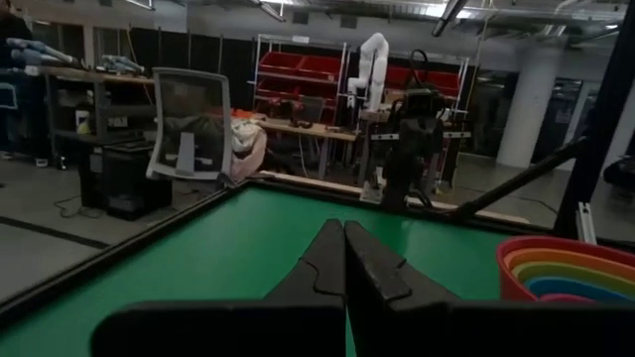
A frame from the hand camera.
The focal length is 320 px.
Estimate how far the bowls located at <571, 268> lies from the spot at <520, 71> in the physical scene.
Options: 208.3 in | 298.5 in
208.3 in
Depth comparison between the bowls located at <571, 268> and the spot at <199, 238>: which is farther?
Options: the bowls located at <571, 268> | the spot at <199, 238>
the spot at <199, 238>
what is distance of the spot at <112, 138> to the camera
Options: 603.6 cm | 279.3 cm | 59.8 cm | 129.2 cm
279.3 cm
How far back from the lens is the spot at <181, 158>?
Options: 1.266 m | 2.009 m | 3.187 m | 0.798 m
2.009 m
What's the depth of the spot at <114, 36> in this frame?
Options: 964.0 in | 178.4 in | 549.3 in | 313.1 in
178.4 in
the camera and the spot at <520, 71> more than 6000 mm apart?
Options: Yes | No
No
